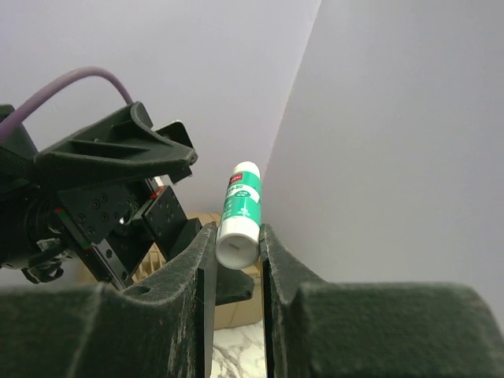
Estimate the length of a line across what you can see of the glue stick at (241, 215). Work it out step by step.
Actual size ≈ 1.7 cm
Endpoints: (222, 214), (260, 216)
Apparent size = √((260 - 222)² + (216 - 214)²) = 38 px
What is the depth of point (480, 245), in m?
0.531
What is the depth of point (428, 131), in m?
0.603
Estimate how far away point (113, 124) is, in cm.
20.8
